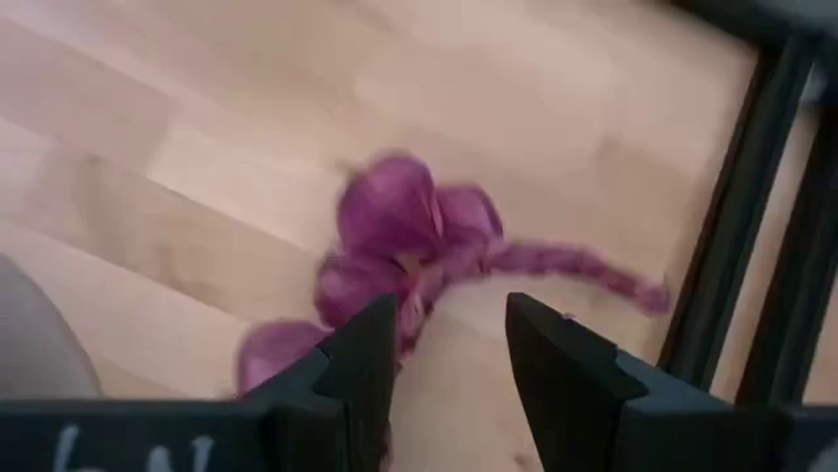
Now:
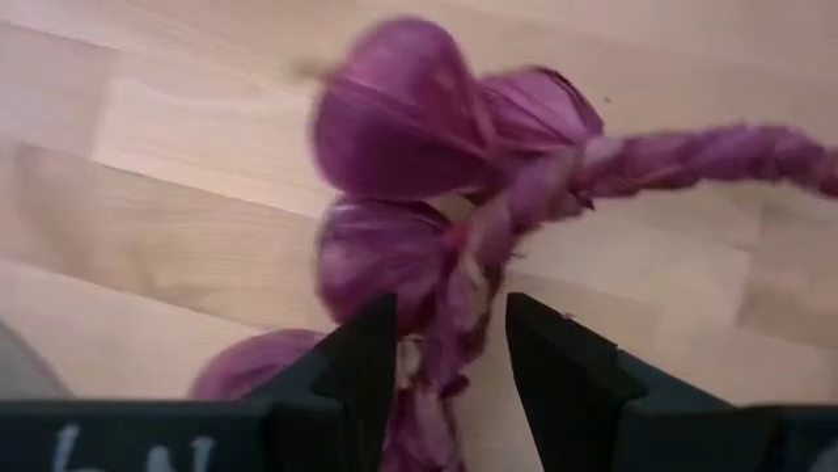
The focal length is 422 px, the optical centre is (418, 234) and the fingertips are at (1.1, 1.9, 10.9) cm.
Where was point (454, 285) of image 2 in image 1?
[405, 308]
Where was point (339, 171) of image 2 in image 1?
[351, 230]
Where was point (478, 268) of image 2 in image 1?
[420, 301]
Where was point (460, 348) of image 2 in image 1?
[401, 347]
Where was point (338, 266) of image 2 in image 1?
[338, 286]
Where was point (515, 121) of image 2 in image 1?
[452, 218]
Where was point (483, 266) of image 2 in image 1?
[423, 301]
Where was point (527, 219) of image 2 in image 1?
[450, 278]
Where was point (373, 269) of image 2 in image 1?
[360, 293]
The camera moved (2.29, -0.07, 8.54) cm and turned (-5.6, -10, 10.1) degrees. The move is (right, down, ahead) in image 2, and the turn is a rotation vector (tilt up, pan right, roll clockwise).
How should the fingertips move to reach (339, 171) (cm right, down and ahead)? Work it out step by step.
In image 1: (351, 230)
Lens distortion: small
Corrected for the turn = (351, 230) rotated by (5.6, 10, -10.1) degrees = (421, 194)
Disparity in x = 421 − 339 = 82 px
Pixels from centre = 421 − 418 = 3 px
Depth = (focal length × move right − pixels from centre × move ahead) / disparity = (422 × 2.29 − 3 × 8.54) / 82 = (966.38 − 25.62) / 82 = 940.76 / 82 = 11.5 cm
Right of the camera = (x − centre x) × depth / focal length = (339 − 418) × 11.5 / 422 = -2.2 cm
Down from the camera = (y − centre y) × depth / focal length = (171 − 234) × 11.5 / 422 = -1.7 cm
Offset = (right, down, depth) − fingertips = (-2.2, -1.7, 11.5) − (1.1, 1.9, 10.9) = (-3.3, -3.6, 0.6) cm
Between the fingers? no
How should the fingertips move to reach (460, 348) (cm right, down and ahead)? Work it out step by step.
In image 1: (401, 347)
Lens distortion: small
Corrected for the turn = (401, 347) rotated by (5.6, 10, -10.1) degrees = (491, 300)
Disparity in y = 300 − 348 = -48 px
Pixels from centre = 300 − 234 = 66 px
Depth = (focal length × move down − pixels from centre × move ahead) / disparity = (422 × (-0.07) − 66 × 8.54) / (-48) = (-29.54 − 563.64) / (-48) = -593.18 / (-48) = 12.4 cm
Right of the camera = (x − centre x) × depth / focal length = (460 − 418) × 12.4 / 422 = 1.2 cm
Down from the camera = (y − centre y) × depth / focal length = (348 − 234) × 12.4 / 422 = 3.3 cm
Offset = (right, down, depth) − fingertips = (1.2, 3.3, 12.4) − (1.1, 1.9, 10.9) = (0.1, 1.4, 1.5) cm
Between the fingers? no
